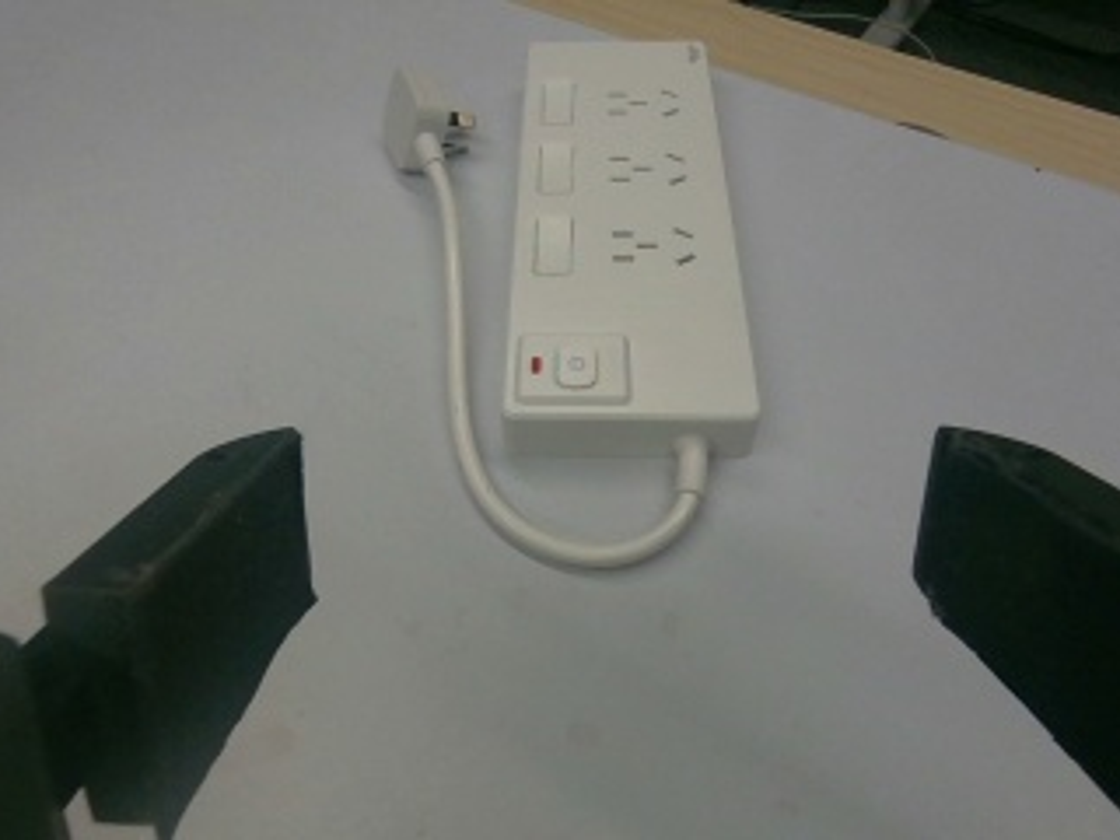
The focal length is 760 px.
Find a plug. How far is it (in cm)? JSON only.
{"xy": [421, 113], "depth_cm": 32.6}
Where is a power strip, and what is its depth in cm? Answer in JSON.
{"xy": [628, 337], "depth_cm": 26.6}
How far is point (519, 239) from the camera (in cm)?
29.5
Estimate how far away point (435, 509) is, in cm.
25.9
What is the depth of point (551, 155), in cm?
31.8
